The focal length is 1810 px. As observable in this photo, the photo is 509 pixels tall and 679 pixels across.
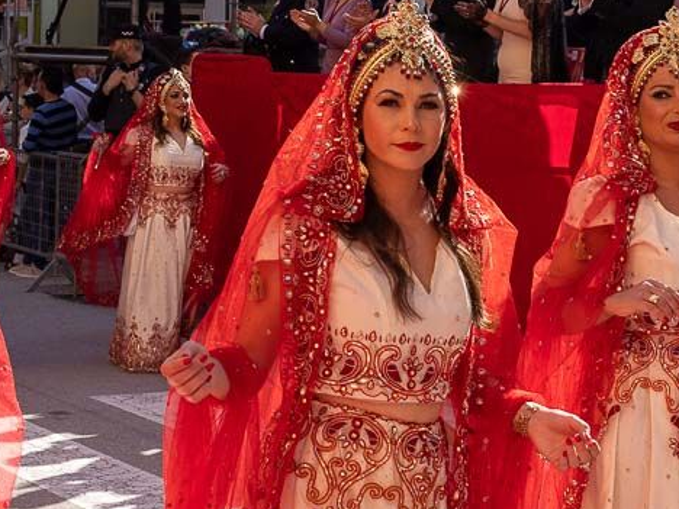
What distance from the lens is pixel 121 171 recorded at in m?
12.0

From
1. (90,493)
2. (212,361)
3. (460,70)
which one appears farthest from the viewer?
(460,70)

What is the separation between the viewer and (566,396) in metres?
4.82

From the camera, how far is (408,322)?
4.10 m

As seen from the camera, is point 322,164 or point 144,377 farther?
point 144,377

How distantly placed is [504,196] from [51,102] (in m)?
6.87

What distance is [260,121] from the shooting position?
1241 centimetres

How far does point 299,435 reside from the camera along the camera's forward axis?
13.6 feet

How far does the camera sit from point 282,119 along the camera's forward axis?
12058 millimetres

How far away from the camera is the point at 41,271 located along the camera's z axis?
15378mm

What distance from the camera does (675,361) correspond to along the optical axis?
4680mm

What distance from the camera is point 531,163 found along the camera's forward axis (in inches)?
383

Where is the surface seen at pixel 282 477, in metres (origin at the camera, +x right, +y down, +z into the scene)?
(-0.13, 0.50, 4.13)

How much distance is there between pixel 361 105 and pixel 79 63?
1345 centimetres

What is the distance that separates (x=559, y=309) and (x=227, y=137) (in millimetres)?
8204

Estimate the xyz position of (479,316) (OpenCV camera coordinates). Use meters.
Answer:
(0.33, 0.14, 4.24)

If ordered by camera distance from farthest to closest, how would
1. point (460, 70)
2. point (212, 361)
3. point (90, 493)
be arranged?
1. point (460, 70)
2. point (90, 493)
3. point (212, 361)

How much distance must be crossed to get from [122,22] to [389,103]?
1406 cm

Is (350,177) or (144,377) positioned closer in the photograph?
(350,177)

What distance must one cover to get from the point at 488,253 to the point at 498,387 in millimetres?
322

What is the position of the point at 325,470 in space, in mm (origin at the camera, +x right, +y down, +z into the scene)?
(-31, 485, 4115)

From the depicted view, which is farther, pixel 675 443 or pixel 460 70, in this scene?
pixel 460 70

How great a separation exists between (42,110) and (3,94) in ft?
7.60
